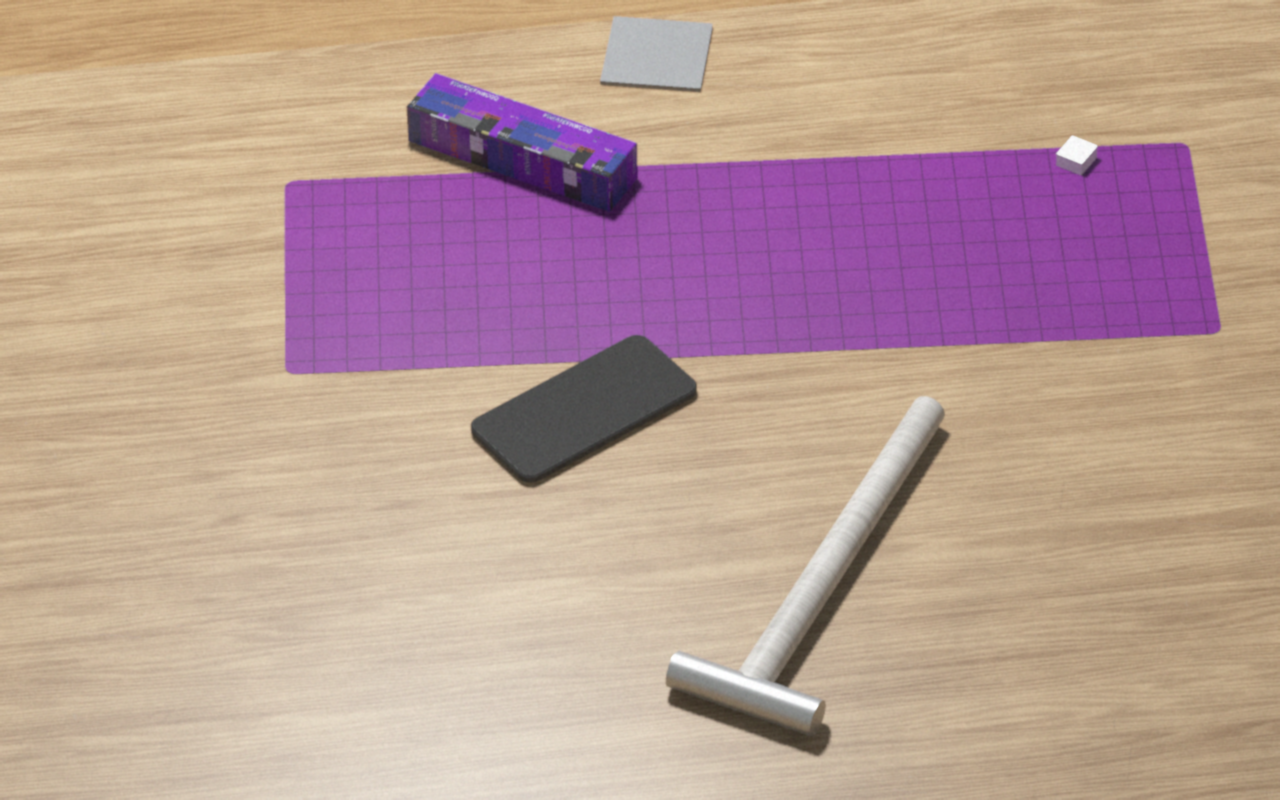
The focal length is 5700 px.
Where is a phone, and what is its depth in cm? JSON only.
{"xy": [583, 408], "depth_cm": 415.2}
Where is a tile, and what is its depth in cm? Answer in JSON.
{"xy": [656, 54], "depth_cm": 444.4}
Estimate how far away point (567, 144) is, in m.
4.319
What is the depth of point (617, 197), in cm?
432.1
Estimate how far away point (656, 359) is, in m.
4.188
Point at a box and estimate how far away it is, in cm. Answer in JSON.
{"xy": [522, 142], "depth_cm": 432.2}
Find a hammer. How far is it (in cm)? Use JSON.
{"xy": [809, 594], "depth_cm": 399.0}
